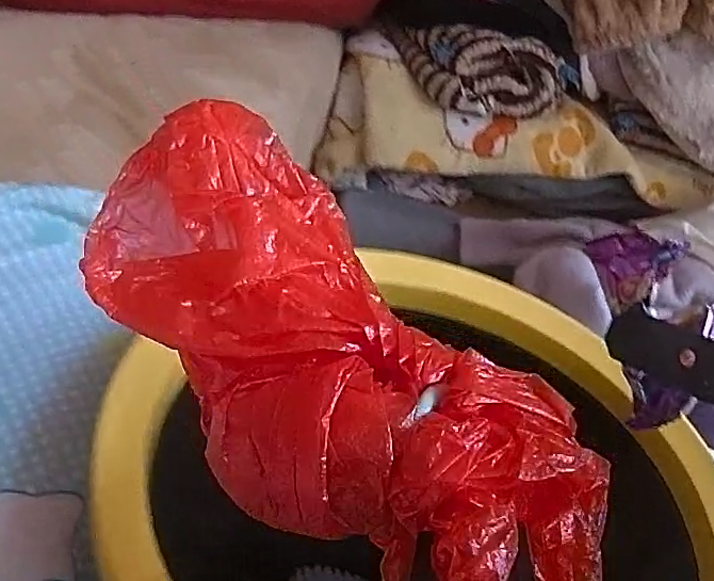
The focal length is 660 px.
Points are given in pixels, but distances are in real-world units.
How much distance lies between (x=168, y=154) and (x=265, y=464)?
0.242 feet

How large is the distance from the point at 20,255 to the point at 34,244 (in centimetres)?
1.1

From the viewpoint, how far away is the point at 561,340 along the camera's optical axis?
0.330 m

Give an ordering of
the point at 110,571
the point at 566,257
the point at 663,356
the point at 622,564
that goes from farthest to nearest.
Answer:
the point at 566,257, the point at 622,564, the point at 663,356, the point at 110,571

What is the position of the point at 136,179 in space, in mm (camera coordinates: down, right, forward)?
(-27, -52, 147)

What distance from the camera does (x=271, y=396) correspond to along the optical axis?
129mm

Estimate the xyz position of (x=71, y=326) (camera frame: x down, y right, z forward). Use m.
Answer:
(0.012, -0.133, 0.286)

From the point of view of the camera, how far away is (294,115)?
0.691m

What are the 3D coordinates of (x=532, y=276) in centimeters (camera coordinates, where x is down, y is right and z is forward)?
(-1.6, 17.6, 65.0)

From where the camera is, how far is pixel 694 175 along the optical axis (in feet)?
2.783

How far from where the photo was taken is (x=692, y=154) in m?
0.779

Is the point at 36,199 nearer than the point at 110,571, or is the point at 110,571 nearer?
the point at 110,571

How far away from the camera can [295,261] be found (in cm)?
14.0

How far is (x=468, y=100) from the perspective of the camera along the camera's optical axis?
0.820 meters

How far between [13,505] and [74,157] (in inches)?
11.01

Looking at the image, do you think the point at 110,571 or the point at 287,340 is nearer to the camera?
the point at 287,340

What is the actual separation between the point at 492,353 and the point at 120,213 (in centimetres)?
23.9

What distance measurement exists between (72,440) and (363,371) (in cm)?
17.0

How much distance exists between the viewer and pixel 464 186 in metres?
0.900

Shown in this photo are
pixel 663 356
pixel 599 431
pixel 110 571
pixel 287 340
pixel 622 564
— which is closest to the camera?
pixel 287 340

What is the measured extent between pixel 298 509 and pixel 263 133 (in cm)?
8.8

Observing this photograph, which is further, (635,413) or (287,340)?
(635,413)

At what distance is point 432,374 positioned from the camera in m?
0.126
